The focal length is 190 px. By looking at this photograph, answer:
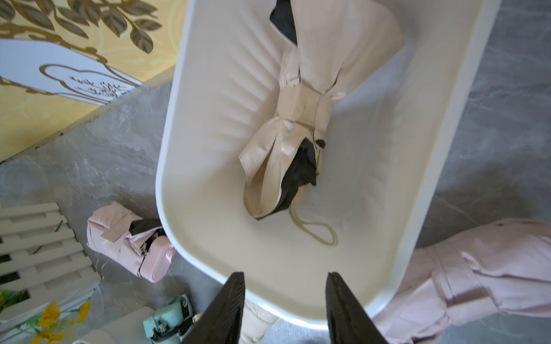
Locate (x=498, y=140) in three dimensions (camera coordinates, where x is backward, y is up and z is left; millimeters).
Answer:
(-184, 29, -207)

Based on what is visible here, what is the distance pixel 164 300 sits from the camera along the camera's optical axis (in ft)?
1.080

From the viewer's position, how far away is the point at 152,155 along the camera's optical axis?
1.081ft

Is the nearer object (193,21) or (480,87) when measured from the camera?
(193,21)

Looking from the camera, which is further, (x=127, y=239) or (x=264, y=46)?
(x=127, y=239)

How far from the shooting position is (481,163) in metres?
0.189

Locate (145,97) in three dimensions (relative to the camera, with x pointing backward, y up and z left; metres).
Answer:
(-0.334, 0.122, 0.235)

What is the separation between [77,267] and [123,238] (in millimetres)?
182

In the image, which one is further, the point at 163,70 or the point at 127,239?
the point at 163,70

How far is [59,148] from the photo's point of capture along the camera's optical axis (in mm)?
410

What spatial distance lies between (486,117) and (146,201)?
18.38 inches

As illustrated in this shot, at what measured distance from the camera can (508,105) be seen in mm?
181

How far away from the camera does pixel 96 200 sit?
0.378 m

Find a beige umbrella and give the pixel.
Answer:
(303,113)

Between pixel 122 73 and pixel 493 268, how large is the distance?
495 millimetres

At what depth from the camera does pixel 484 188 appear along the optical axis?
188 millimetres

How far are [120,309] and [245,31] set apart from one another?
1.601 ft

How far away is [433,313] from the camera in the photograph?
0.152 m

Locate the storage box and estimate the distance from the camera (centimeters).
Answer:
(162,190), 14.4 centimeters
